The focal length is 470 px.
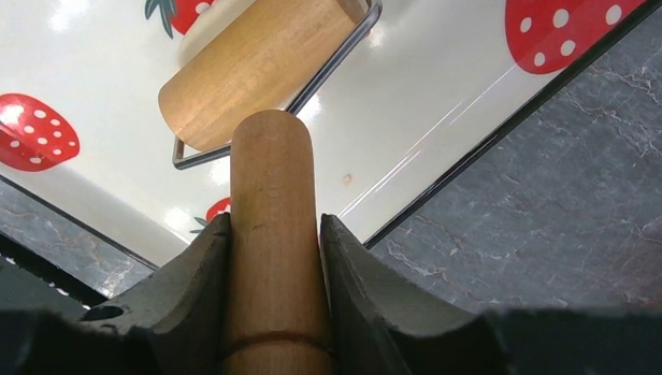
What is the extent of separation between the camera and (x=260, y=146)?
0.470ft

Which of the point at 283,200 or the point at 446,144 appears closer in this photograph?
the point at 283,200

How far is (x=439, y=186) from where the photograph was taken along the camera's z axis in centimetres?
27.1

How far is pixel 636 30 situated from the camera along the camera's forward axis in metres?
0.23

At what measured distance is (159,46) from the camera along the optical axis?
223 millimetres

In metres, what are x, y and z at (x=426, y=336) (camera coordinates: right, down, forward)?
(0.010, 0.015, 0.050)

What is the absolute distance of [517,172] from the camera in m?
0.27

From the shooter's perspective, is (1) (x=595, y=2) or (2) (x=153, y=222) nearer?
(1) (x=595, y=2)

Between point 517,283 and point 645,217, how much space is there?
0.08m

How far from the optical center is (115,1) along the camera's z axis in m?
0.21

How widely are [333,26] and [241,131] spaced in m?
0.06

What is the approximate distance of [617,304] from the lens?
0.32 meters

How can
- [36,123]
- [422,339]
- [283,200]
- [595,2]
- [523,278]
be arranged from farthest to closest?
[523,278] > [36,123] > [595,2] > [283,200] > [422,339]

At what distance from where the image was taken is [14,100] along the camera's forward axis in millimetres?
238

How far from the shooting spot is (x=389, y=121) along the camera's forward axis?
0.812ft

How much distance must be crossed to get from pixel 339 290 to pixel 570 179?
212 mm

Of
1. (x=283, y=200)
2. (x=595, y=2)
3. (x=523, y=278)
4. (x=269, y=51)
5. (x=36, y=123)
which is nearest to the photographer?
(x=283, y=200)

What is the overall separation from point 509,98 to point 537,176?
2.18 inches

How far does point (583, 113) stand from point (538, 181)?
0.04 metres

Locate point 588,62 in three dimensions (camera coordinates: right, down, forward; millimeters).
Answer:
(117, -57, 222)

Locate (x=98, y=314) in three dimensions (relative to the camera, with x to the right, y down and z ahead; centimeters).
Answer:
(-3.8, 2.1, 7.2)

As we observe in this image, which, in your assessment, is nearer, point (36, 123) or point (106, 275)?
point (36, 123)

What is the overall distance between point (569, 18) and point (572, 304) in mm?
194
